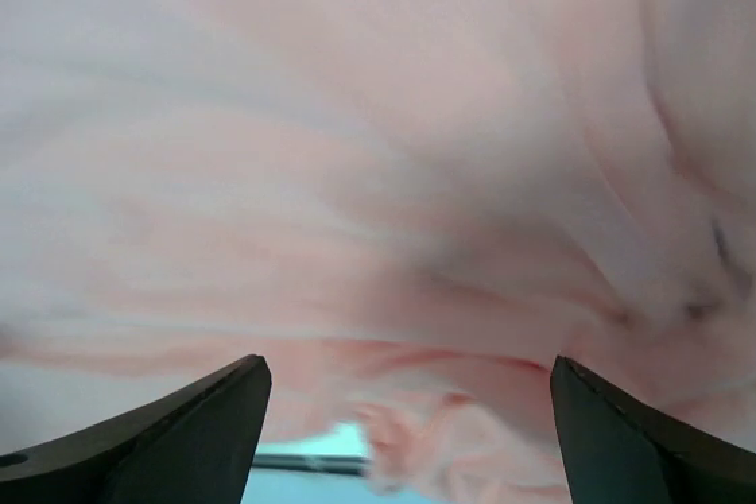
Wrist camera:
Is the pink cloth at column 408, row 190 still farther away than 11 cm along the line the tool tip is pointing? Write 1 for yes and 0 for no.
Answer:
0
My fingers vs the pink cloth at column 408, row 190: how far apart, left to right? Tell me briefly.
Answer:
Best guess: 0.2 cm left.
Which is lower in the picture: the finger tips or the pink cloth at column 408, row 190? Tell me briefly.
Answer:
The finger tips are lower in the picture.
